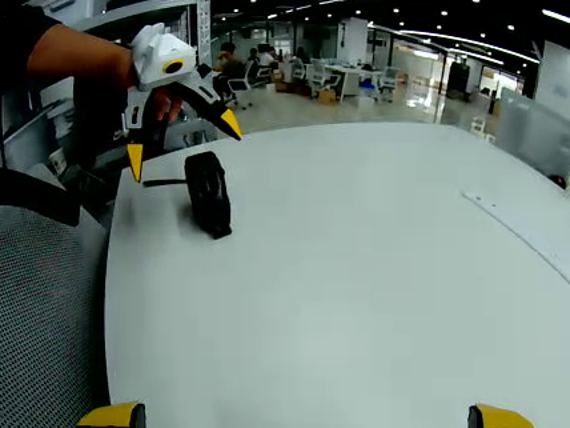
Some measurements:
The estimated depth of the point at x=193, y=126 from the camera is 1.176 m.
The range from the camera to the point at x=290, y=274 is 0.280 m.
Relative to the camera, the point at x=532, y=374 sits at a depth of 0.158 m.
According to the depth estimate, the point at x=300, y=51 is 5.258 m from the camera.
